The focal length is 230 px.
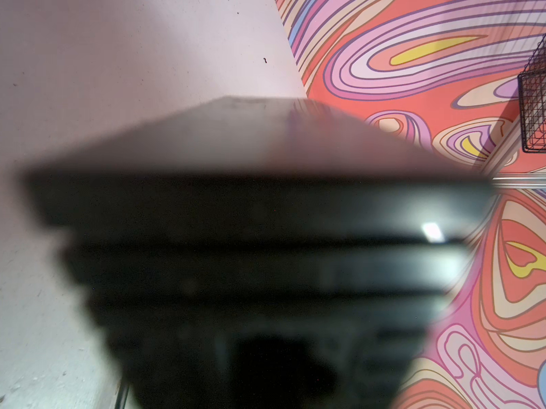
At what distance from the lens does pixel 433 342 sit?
65.6cm

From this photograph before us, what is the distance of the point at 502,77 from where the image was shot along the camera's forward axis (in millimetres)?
469

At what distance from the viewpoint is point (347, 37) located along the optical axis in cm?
44.5

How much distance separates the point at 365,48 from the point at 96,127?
0.497 meters

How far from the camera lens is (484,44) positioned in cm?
42.0

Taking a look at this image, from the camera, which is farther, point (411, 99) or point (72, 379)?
point (411, 99)

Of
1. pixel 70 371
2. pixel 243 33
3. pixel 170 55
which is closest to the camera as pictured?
pixel 70 371

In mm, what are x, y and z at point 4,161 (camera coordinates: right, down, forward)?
(-133, -20, 110)

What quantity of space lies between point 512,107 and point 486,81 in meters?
0.110

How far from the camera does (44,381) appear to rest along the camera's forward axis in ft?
0.423

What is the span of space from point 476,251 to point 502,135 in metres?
0.310

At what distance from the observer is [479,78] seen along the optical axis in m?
0.478

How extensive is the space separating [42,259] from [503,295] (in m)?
0.927

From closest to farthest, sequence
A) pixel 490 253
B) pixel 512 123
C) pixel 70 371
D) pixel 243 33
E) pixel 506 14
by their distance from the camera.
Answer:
pixel 70 371 → pixel 243 33 → pixel 506 14 → pixel 512 123 → pixel 490 253

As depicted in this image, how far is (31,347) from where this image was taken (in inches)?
4.82

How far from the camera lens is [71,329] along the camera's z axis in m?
0.139

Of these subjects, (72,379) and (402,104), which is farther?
(402,104)

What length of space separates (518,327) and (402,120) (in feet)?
1.888

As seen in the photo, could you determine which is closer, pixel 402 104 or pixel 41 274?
pixel 41 274

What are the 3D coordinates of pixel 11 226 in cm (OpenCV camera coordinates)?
(-13.3, 1.0, 11.3)

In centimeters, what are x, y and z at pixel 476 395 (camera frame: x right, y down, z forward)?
(50.5, 44.5, 59.2)

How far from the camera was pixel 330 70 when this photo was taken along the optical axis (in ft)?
1.685
